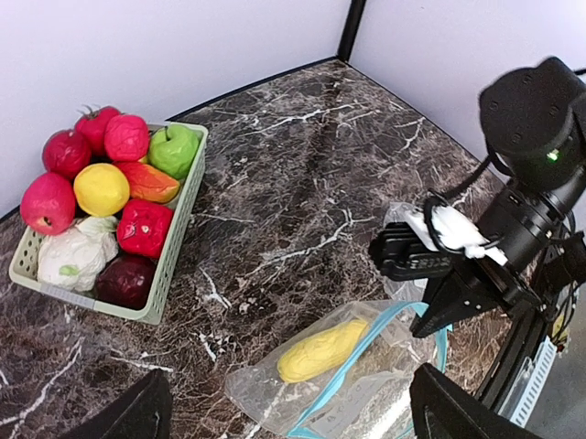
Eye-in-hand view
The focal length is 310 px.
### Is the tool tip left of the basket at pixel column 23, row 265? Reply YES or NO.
NO

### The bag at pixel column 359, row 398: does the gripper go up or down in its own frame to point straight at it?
Move down.

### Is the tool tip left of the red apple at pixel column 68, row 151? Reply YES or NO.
NO

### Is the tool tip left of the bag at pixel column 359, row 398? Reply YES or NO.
YES

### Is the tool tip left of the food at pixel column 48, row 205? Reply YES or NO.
NO

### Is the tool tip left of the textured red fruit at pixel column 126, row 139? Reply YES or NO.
NO

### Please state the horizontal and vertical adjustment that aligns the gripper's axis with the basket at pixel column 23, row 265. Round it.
Move 35 cm left and 9 cm down.

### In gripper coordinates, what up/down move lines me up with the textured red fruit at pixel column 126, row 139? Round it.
Move 4 cm up.

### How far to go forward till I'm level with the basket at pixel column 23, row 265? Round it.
The basket at pixel column 23, row 265: 19 cm.

